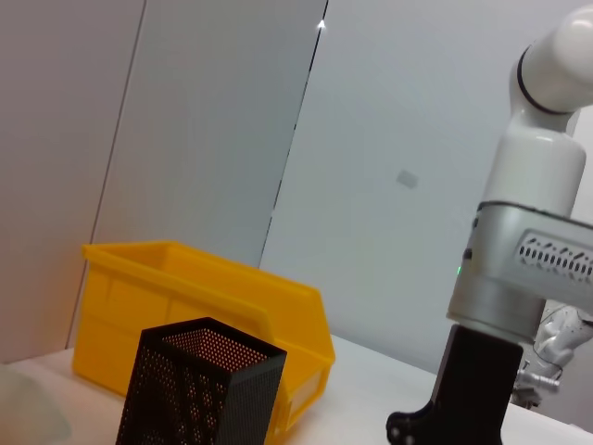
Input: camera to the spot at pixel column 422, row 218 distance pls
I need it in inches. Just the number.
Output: 33.6
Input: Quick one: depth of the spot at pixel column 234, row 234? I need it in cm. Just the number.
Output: 83.4
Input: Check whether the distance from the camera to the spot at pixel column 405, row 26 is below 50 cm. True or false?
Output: False
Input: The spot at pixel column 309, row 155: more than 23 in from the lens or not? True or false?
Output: True
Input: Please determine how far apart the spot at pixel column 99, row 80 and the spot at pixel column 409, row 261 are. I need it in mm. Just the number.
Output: 531
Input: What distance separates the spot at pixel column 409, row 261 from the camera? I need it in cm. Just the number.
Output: 86.1
